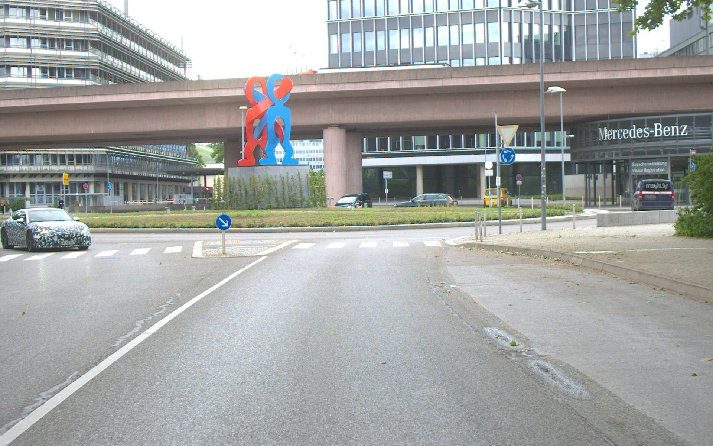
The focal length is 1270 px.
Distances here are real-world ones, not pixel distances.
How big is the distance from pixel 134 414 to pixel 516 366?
4071 millimetres

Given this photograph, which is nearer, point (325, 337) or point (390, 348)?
point (390, 348)

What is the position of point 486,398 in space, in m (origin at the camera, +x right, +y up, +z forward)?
(1.02, -1.38, 9.83)

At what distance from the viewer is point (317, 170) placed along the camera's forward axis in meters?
69.9

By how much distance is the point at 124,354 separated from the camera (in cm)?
1249

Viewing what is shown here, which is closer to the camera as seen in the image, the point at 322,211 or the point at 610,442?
the point at 610,442

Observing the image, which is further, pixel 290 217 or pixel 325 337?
pixel 290 217

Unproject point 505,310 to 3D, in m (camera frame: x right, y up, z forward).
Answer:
(2.06, -1.24, 17.34)

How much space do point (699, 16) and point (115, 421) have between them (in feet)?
104

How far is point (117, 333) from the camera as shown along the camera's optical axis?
14.4 m

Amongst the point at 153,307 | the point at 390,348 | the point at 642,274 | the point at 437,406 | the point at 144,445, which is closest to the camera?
the point at 144,445

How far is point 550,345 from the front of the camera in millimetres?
13270

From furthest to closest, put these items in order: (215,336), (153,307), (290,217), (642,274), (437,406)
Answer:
(290,217) > (642,274) > (153,307) > (215,336) > (437,406)

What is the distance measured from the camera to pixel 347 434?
27.3ft

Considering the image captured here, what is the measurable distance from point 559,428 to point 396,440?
1.22 metres

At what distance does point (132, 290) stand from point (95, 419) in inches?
510

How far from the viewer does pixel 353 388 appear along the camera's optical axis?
10.3 metres

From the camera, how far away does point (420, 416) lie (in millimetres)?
8997

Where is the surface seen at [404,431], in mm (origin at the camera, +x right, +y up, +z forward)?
(339, -1406, 8476)

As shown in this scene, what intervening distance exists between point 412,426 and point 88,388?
3.02m

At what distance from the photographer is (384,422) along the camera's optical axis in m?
8.81

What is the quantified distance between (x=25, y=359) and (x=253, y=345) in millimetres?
2354

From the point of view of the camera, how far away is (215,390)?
33.2 ft
